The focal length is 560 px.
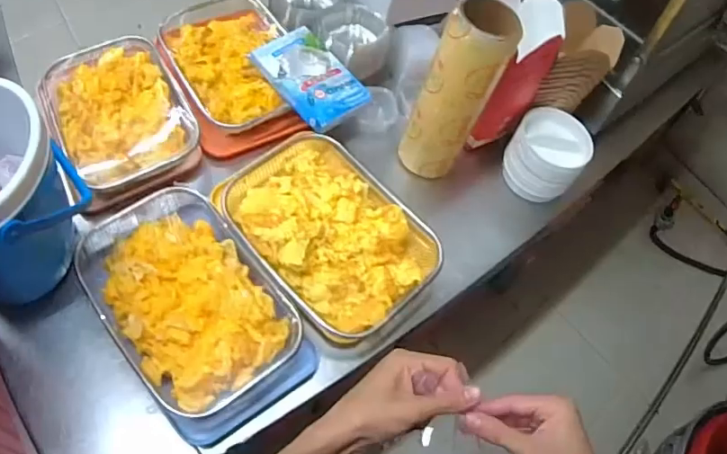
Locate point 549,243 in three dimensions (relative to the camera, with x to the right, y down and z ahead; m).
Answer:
(0.581, 0.062, 1.684)

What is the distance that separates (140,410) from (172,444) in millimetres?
55

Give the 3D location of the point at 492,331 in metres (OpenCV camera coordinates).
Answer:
(0.385, 0.326, 1.652)

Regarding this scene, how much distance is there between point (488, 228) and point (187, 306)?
0.499 metres

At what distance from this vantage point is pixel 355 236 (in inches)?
30.26

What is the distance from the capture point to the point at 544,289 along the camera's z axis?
5.452 ft

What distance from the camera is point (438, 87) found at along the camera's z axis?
728mm

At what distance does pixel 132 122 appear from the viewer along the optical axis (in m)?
0.808

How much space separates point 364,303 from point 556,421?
38.9cm

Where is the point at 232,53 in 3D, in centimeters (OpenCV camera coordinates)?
(-22.8, -28.9, 89.9)

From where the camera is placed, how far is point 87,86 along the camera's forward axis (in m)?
0.813

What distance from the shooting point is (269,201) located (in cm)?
77.3

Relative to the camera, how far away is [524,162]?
0.884m

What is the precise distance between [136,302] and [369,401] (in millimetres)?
392

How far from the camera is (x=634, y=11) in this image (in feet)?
2.972

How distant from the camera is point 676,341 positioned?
5.253ft
